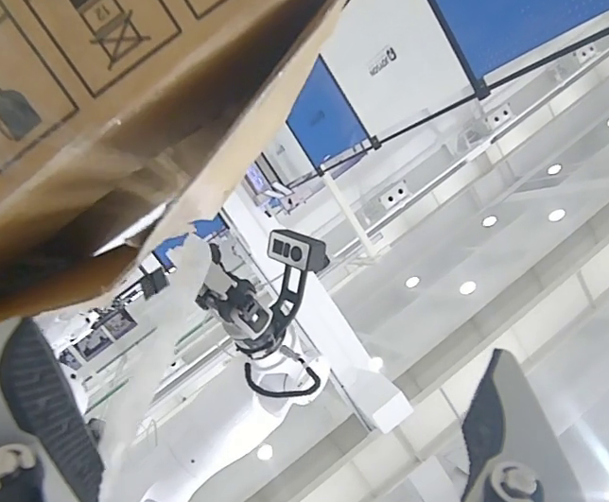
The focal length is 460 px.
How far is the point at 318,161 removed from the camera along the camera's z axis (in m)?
5.110

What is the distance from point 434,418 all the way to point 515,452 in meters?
6.961

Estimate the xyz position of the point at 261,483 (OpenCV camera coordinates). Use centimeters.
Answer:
(-62.7, 352.5, 638.3)

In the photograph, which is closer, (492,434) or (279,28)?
(492,434)

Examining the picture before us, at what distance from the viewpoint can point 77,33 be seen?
13.5 centimetres

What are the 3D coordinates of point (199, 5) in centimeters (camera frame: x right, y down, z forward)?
(-3.1, -7.0, 13.9)

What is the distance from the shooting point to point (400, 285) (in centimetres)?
741.9

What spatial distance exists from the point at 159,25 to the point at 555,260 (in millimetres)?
7344

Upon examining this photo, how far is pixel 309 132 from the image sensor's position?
5100 mm

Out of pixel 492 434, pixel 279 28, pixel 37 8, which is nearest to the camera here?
pixel 492 434

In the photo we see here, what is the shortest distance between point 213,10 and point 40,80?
55mm

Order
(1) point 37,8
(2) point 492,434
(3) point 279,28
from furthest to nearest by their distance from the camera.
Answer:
1. (3) point 279,28
2. (1) point 37,8
3. (2) point 492,434

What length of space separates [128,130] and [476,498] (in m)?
0.146

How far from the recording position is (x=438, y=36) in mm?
3040

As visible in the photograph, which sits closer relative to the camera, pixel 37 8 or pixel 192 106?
pixel 37 8

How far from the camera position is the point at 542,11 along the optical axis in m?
2.419

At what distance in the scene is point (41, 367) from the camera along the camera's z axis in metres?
0.099

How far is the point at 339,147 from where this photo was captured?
4765 mm

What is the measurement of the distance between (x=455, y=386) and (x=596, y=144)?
3.958 m

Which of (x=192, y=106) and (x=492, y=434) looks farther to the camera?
(x=192, y=106)

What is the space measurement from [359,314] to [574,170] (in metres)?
3.694

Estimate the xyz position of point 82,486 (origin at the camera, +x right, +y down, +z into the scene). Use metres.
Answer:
(-0.048, 0.050, 0.086)

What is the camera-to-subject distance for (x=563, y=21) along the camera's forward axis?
7.757 feet
